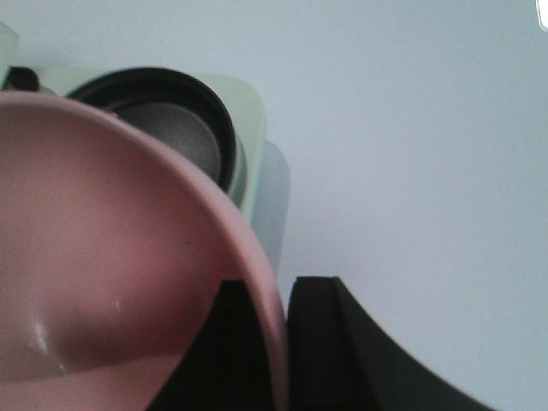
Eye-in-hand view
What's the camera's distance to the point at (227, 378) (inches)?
Roughly 3.1in.
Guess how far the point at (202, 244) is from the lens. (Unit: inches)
Roughly 5.5in.
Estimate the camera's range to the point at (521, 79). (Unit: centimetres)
Roughly 38.1cm.
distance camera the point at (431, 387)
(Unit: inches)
Roughly 2.7in.
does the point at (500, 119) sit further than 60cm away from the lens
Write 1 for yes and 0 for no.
0
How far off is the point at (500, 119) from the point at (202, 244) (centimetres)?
Roughly 32.8cm.
